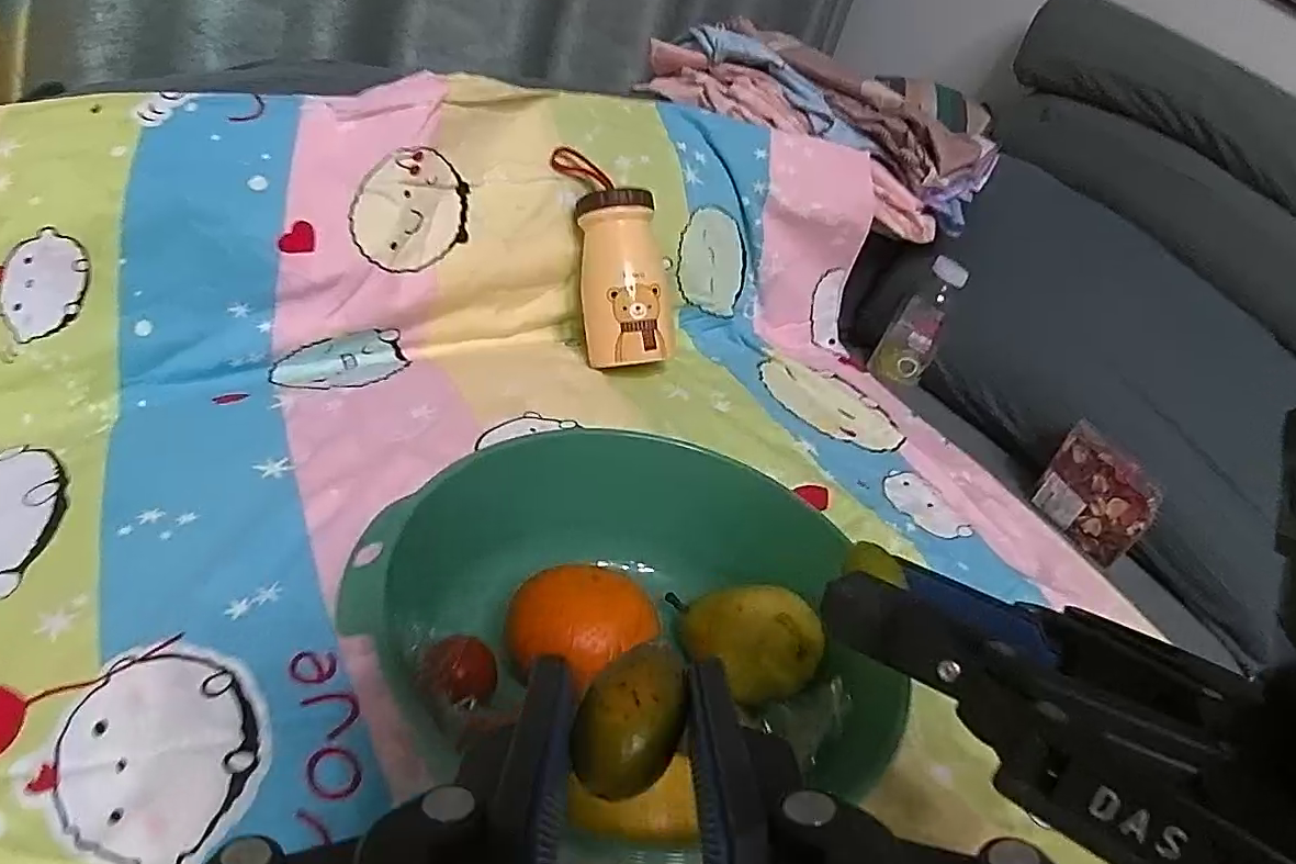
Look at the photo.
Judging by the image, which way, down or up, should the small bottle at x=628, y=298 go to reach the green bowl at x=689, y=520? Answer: down
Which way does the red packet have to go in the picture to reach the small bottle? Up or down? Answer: up
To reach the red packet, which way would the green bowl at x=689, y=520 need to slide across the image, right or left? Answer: right
